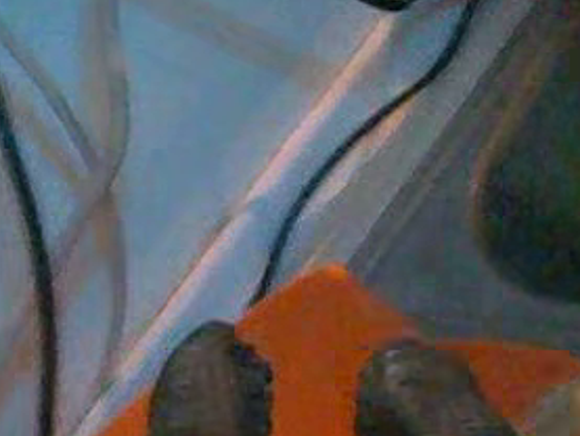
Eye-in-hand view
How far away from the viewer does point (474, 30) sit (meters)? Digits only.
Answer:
0.467
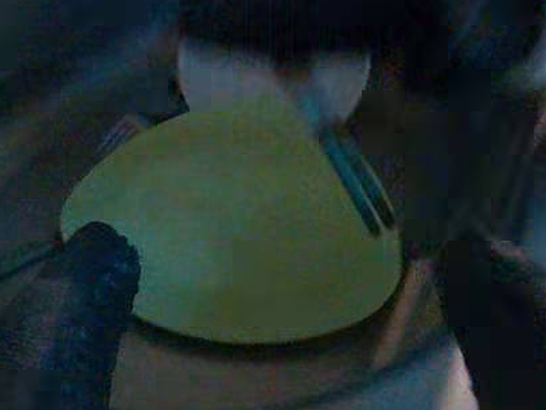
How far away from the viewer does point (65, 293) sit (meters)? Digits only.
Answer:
0.074
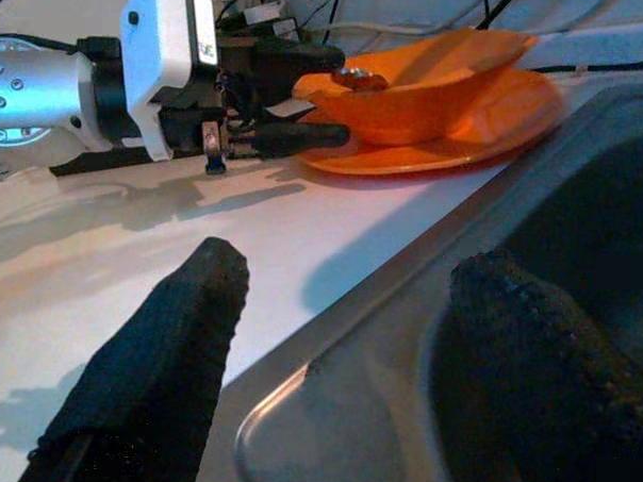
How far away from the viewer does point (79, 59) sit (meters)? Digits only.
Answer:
0.225
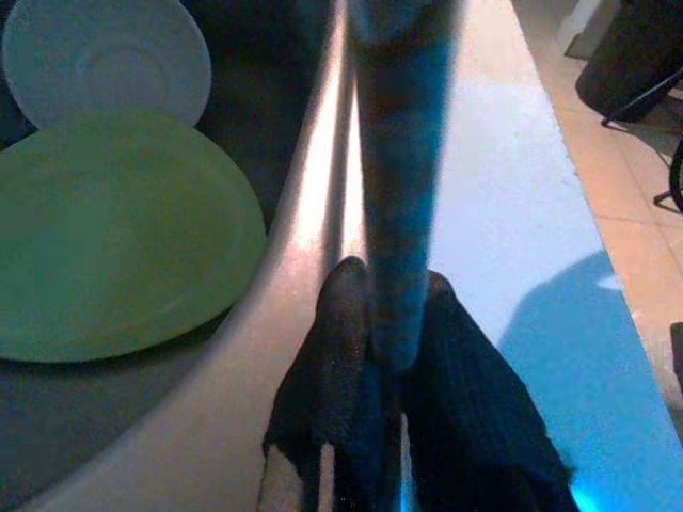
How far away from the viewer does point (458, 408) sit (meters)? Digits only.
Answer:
0.060
